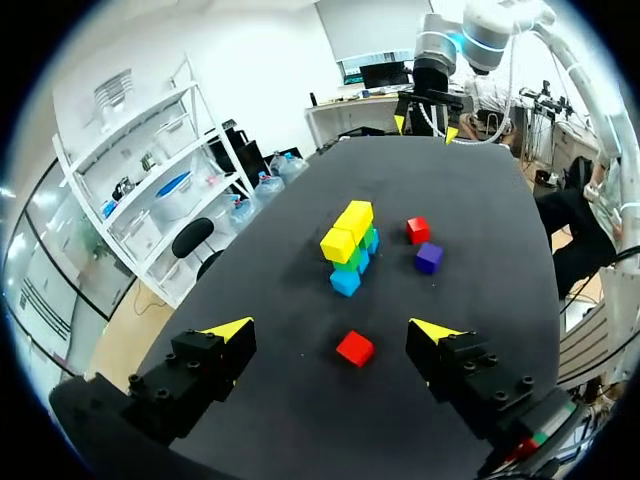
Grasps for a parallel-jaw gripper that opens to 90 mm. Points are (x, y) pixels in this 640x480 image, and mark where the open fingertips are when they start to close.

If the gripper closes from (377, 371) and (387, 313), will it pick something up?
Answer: No

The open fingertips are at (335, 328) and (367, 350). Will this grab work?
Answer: No

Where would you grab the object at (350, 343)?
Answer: [[340, 340], [374, 364]]

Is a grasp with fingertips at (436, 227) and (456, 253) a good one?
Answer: No

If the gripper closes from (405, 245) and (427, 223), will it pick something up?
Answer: Yes

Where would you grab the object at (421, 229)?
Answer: [[403, 238], [430, 230]]

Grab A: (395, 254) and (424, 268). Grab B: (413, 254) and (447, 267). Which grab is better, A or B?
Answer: B

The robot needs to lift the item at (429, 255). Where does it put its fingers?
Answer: [[413, 256], [444, 269]]

